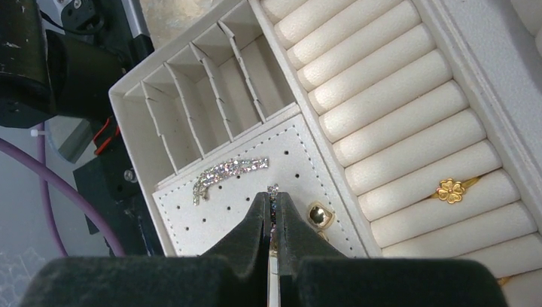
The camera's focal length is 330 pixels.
[INFO] Distance (point column 428, row 299, point column 316, row 104) (centimeters): 13.4
[INFO] Distance (point column 88, row 125, point column 525, row 281) (centimeters): 34.2
[INFO] Distance (point column 266, row 56, point column 432, row 150) (centimeters): 10.4
[INFO] sensor-to-point column 190, row 150 distance (centimeters): 20.3
[INFO] point column 316, row 104 minus point column 428, row 299 depth (centimeters): 12.9
[INFO] camera range to point column 432, row 150 (centimeters): 13.7
[INFO] larger camera distance point column 88, row 125 or point column 266, row 56: point column 88, row 125
[INFO] point column 525, row 281 distance from lens (centimeters): 12.2
